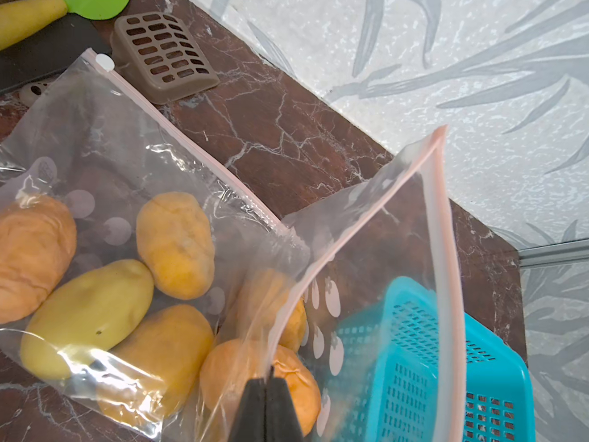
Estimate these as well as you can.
In this picture, how far from the camera is the point at (34,38)? Use centimetres. A rough figure will do.
Answer:
25 cm
In this picture, how far from the camera is the point at (282,22)? Use centimetres. A rough figure will do.
Answer:
41 cm
In this picture, how far from the camera is the point at (179,97)? Use centimetres. A rough figure will do.
Answer:
33 cm
In this picture, how far from the camera is the point at (169,174)? Use centimetres. A rough figure will do.
Answer:
29 cm
In this picture, how far from the camera is the point at (525,424)? Use centimetres. A rough figure will do.
Answer:
37 cm
